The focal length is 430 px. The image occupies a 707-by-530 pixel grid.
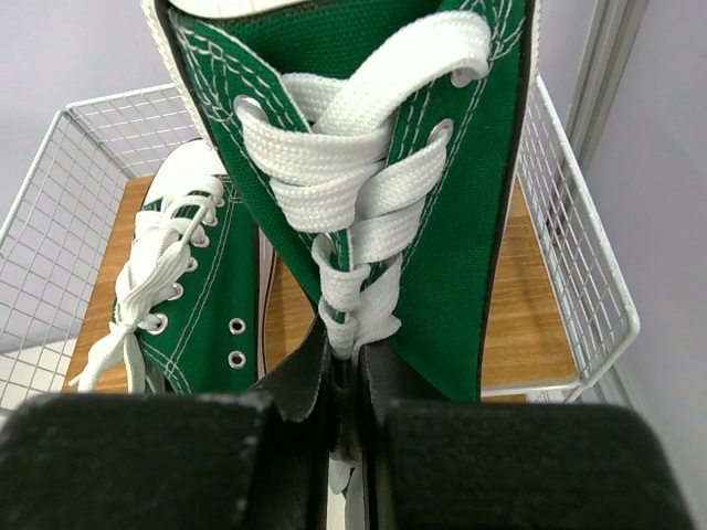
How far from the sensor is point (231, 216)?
9.53 inches

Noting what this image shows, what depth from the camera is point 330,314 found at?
0.348 feet

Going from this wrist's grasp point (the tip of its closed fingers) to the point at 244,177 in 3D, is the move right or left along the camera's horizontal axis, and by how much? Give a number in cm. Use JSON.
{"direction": "left", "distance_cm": 2.1}

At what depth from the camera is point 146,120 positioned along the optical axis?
0.30 meters

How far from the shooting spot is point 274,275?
265mm

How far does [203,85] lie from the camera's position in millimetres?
80

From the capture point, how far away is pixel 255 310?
0.738 ft

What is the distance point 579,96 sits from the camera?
0.49m

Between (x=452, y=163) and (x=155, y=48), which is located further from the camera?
(x=155, y=48)

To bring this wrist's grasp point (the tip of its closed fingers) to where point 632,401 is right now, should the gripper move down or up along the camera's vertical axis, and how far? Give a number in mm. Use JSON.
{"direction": "down", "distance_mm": 167}

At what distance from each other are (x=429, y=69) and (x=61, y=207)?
29.3cm

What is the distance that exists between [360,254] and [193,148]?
0.734ft

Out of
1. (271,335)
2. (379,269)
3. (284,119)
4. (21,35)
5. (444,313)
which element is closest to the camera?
(284,119)

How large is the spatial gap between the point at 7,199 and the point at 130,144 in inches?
12.80

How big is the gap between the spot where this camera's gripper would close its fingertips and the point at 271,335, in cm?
10.7

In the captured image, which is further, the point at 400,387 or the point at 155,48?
the point at 155,48

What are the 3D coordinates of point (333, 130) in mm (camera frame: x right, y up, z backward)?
(-4, 25, -81)

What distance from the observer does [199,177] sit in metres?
0.24

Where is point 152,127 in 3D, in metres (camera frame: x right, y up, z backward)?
(-0.145, 0.099, -0.309)

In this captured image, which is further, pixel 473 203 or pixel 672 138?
pixel 672 138

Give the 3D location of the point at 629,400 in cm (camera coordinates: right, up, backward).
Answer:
(37.2, -18.4, -58.1)

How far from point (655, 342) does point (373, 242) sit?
21.73 inches

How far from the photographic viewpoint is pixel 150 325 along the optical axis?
0.18 m

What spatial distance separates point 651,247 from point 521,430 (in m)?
0.54

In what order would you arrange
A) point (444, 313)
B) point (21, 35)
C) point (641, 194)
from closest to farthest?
point (444, 313) → point (21, 35) → point (641, 194)

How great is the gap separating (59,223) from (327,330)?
0.25 meters

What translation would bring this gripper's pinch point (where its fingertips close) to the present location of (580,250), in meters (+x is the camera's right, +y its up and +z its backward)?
(0.099, 0.024, -0.033)
